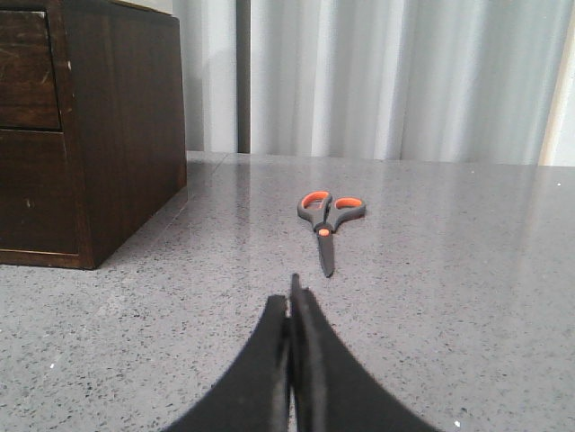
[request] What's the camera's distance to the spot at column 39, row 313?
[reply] 30.7 cm.
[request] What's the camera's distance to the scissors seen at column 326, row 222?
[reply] 46.7 cm.
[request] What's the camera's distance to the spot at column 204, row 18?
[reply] 71.0 cm.
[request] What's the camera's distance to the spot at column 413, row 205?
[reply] 54.5 cm.
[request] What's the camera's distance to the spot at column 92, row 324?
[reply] 29.7 cm.
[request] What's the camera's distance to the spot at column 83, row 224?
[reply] 35.0 cm.
